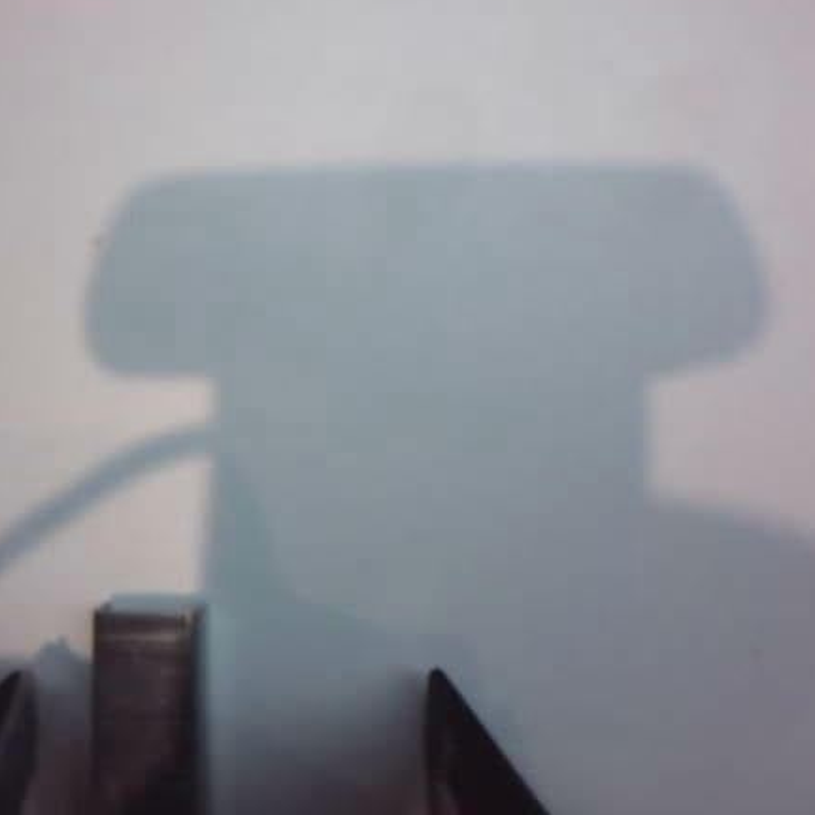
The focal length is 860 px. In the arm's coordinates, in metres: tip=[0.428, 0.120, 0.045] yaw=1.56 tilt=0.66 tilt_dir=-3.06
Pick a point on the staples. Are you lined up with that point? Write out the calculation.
Staples: at (146, 714)
Where the gripper would land if lowered straight down: (235, 679)
Error right in the image ≈ -0.009 m
Error up in the image ≈ -0.003 m
Image right, in the arm's axes = (cos(yaw), sin(yaw)) = (cos(1.56), sin(1.56)) = (0.011, 1.000)
Image up, in the arm's axes = (-sin(yaw), cos(yaw)) = (-1.000, 0.011)
Move = error right × image right + error up × image up = -0.009 × (0.011, 1.000) + (-0.003) × (-1.000, 0.011) = (0.003, -0.009) m
Target = tip + move = (0.428, 0.120) + (0.003, -0.009) = (0.431, 0.111) m
Distance to move = √(0.003² + (-0.009)²) = 0.009 m
Lined up (within 0.02 m)? 0.009 < 0.02, so yes
